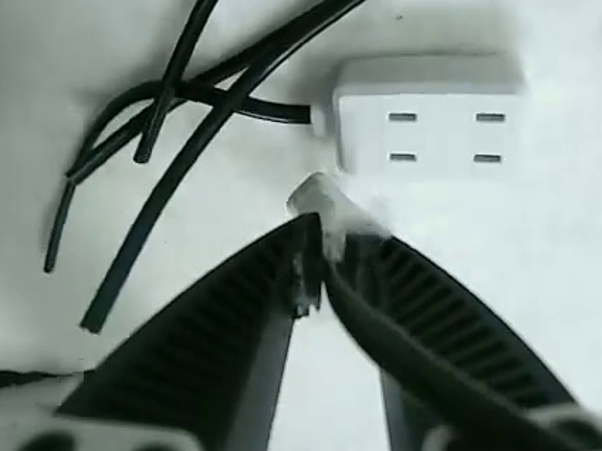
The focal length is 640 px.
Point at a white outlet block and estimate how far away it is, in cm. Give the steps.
Position in the image: (428, 114)
Edges: (331, 118), (521, 115)
Size in pixels = √((521 − 331)² + (118 − 115)²) = 190 px
Actual size ≈ 4.8 cm
Distance = focal length × actual size ÷ size in pixels = 640 × 4.8 ÷ 190 = 16.2 cm
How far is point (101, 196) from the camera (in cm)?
20.9
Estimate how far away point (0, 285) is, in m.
0.234
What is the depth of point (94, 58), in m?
0.182
